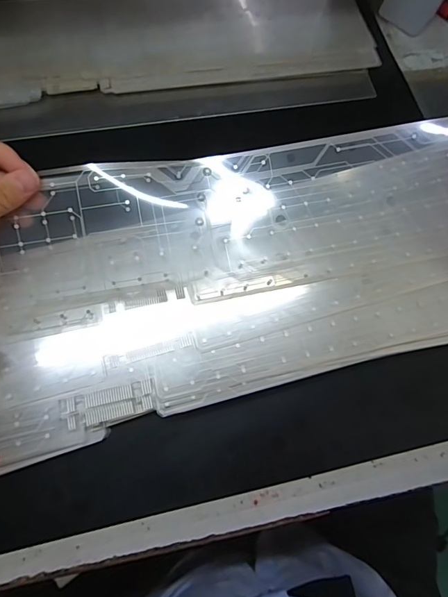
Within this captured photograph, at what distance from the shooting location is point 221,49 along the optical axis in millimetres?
369

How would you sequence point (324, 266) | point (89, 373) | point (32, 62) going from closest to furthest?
point (89, 373)
point (324, 266)
point (32, 62)

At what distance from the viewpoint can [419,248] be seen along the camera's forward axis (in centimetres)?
32.0

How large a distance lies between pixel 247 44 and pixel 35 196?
26.5 cm

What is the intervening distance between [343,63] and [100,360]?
1.210 feet

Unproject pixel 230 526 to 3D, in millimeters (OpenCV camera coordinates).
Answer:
(5, 154, 292)

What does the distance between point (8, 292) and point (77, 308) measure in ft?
0.16

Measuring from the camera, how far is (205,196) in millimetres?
301

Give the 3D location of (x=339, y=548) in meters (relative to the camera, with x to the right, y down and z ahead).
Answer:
(0.128, 0.271, 0.473)

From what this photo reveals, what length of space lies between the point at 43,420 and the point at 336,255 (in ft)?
0.80

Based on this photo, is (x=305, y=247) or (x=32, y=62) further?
(x=32, y=62)

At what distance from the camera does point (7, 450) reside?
0.894ft

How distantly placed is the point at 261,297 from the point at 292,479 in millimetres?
132

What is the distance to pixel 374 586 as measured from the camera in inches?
18.35

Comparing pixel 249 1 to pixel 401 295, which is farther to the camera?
pixel 249 1

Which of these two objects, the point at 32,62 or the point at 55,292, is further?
the point at 32,62

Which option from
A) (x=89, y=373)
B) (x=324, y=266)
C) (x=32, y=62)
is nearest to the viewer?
(x=89, y=373)

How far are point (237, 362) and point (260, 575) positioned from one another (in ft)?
0.86

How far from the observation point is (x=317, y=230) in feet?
1.02

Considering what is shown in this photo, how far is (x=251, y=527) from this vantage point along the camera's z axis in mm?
294

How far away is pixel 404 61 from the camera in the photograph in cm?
40.9

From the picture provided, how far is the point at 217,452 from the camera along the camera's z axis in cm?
30.4

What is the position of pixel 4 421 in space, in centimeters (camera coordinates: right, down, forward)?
(-14.6, 8.0, 27.3)
